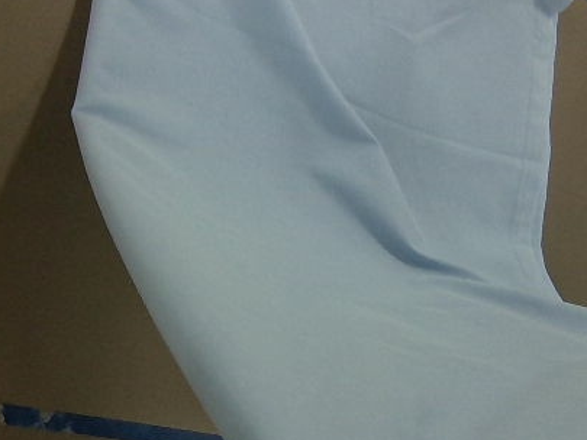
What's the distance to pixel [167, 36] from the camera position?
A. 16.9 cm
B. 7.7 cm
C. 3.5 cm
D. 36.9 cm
D. 36.9 cm
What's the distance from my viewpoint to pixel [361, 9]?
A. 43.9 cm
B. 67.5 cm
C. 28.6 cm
A. 43.9 cm
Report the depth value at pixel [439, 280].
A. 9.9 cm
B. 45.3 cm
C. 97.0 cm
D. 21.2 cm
B. 45.3 cm
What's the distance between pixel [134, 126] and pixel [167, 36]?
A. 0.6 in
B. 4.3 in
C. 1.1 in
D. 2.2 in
D. 2.2 in
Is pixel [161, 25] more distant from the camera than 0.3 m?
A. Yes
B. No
A. Yes
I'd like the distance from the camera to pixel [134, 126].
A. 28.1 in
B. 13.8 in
B. 13.8 in
